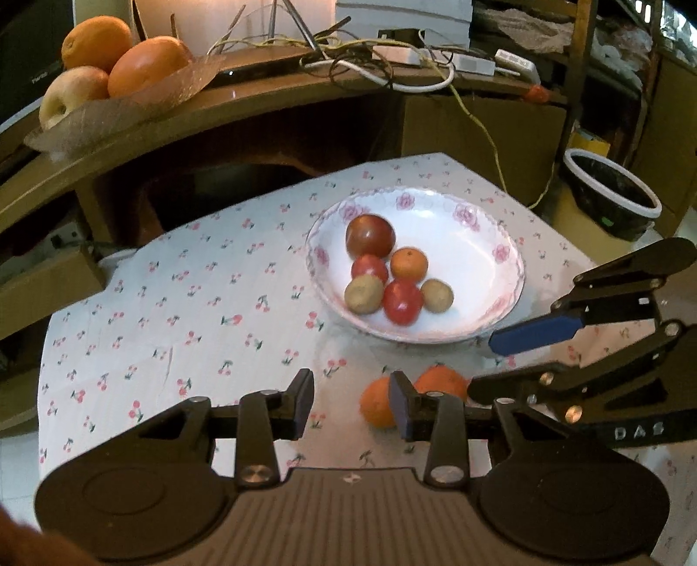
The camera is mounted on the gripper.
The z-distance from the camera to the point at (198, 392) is 8 in.
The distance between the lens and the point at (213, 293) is 10 in.
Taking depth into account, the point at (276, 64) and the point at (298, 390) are 17 in apart.
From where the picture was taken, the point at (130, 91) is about 7 in away.
